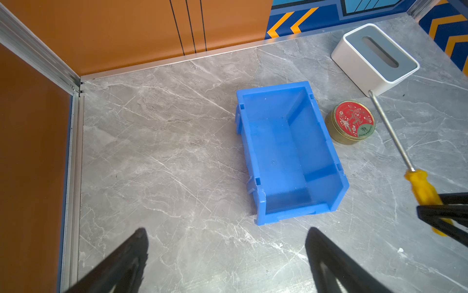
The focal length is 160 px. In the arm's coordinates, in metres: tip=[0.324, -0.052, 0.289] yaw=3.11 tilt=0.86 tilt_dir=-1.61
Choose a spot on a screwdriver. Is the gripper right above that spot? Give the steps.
Screwdriver: pixel (420, 190)
Where the gripper would land: (226, 222)
Offset right in the image ≈ 0.209 m
Offset up in the image ≈ 0.033 m
Image right, in the arm's axes = (cos(yaw), sin(yaw)) = (cos(3.11), sin(3.11)) = (-1.000, 0.032)
Image up, in the arm's axes = (-sin(yaw), cos(yaw)) = (-0.032, -1.000)
Move = offset right × image right + offset up × image up = 0.209 × (-1.000, 0.032) + 0.033 × (-0.032, -1.000) = (-0.210, -0.026) m
Goal = tip + move = (0.324, -0.052) + (-0.210, -0.026) = (0.114, -0.078) m
Distance to move = √((-0.210)² + (-0.026)²) = 0.212 m
Lined up (within 0.02 m)? 0.212 ≥ 0.02, so no
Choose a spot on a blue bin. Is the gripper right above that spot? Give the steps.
Blue bin: pixel (298, 183)
Where the gripper would land: (226, 222)
Offset right in the image ≈ 0.166 m
Offset up in the image ≈ 0.073 m
Image right, in the arm's axes = (cos(yaw), sin(yaw)) = (cos(3.11), sin(3.11)) = (-1.000, 0.032)
Image up, in the arm's axes = (-sin(yaw), cos(yaw)) = (-0.032, -1.000)
Move = offset right × image right + offset up × image up = 0.166 × (-1.000, 0.032) + 0.073 × (-0.032, -1.000) = (-0.168, -0.068) m
Goal = tip + move = (0.324, -0.052) + (-0.168, -0.068) = (0.156, -0.120) m
Distance to move = √((-0.168)² + (-0.068)²) = 0.181 m
Lined up (within 0.02 m)? 0.181 ≥ 0.02, so no
